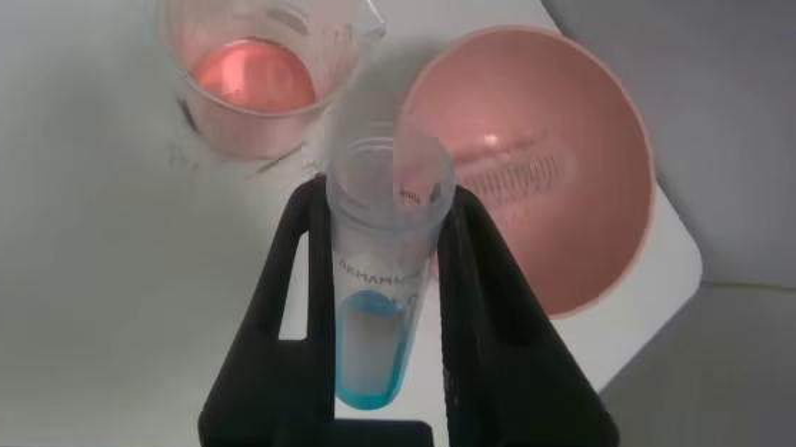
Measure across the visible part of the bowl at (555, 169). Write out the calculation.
True size: about 14.8 cm
Opposite edges: (460, 40), (634, 262)
Size in pixels = sqrt((634 - 460)^2 + (262 - 40)^2) = 282 px
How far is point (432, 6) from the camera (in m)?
0.31
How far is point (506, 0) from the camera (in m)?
0.32
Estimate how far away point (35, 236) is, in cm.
24.1
